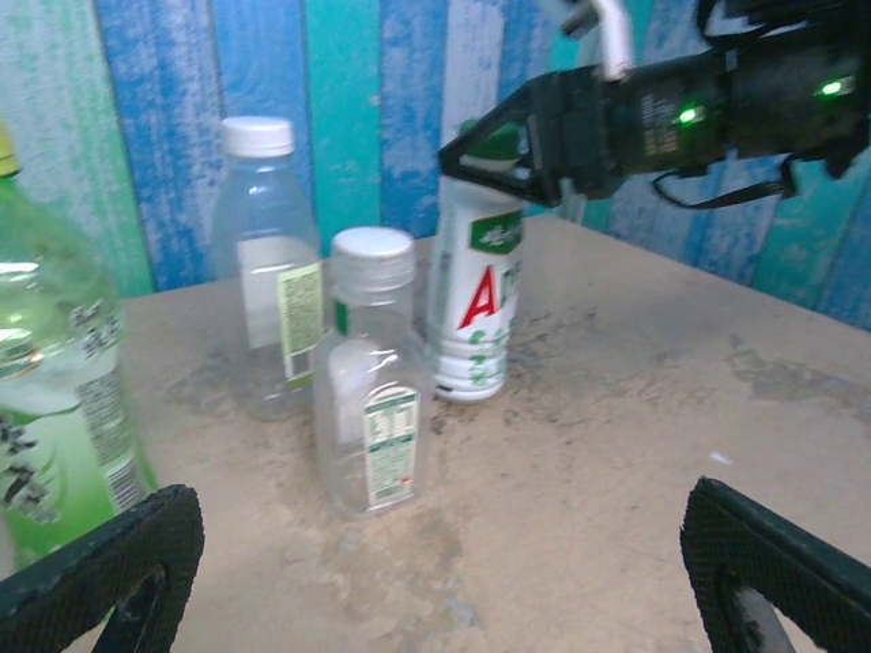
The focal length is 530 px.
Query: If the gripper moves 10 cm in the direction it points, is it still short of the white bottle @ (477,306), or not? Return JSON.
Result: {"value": true}
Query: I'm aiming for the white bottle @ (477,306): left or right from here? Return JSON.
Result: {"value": "right"}
